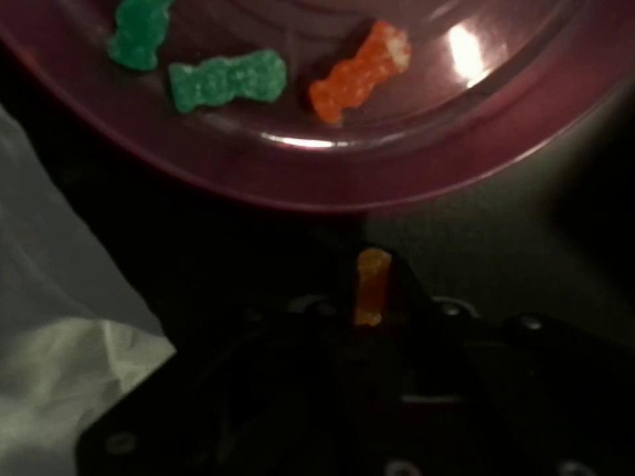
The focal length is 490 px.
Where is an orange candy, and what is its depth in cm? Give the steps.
Position in the image: (340, 91)
Endpoints: (318, 116), (405, 32)
Apparent span = √((405 − 318)² + (116 − 32)²) = 121 px
Real span ≈ 3.1 cm
Distance from the camera = focal length × real span / apparent span = 490 × 3.1 / 121 = 12.6 cm
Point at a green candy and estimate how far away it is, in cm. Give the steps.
Position in the image: (246, 77)
Endpoints: (172, 90), (285, 73)
Apparent span = √((285 − 172)² + (90 − 73)²) = 114 px
Real span ≈ 2.9 cm
Distance from the camera = focal length × real span / apparent span = 490 × 2.9 / 114 = 12.5 cm
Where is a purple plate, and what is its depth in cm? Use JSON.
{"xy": [520, 60], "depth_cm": 13.9}
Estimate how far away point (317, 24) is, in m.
0.127
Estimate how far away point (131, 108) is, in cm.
12.0
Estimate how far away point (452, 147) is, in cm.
13.9
